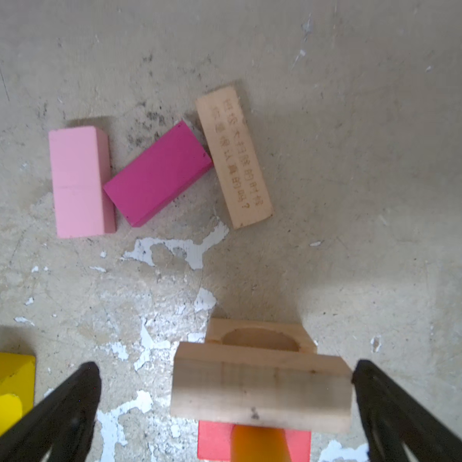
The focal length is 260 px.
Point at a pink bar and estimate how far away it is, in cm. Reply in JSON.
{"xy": [78, 146], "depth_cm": 15.2}
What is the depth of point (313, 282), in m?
0.16
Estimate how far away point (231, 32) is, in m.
0.16
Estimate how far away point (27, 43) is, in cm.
16.7
